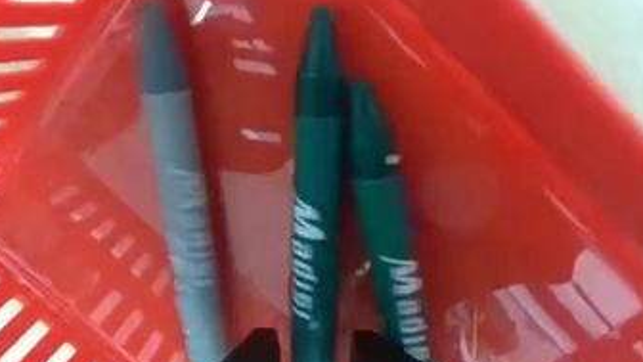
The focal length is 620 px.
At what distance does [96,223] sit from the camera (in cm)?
11.2

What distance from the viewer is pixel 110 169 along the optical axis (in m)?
0.11

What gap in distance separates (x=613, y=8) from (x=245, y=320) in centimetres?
7.4

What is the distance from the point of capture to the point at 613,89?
0.09 metres

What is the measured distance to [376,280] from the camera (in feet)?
0.32

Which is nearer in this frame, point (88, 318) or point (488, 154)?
point (488, 154)

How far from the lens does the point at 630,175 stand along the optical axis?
93 mm

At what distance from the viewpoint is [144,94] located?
9.6 centimetres

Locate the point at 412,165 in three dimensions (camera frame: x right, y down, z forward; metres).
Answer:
(0.013, -0.002, 0.096)

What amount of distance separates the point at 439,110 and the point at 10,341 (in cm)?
8.4

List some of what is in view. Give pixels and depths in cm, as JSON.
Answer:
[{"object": "green crayon", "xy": [314, 186], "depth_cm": 9.4}, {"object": "grey crayon", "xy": [180, 186], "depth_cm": 9.8}]

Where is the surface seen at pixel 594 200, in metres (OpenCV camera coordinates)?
(0.040, 0.003, 0.095)

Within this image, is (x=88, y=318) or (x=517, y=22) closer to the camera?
(x=517, y=22)

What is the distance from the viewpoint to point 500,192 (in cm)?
9.7

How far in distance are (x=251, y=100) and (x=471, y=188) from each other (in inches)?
1.42

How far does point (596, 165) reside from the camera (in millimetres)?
94

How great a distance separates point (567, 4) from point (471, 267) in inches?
1.58
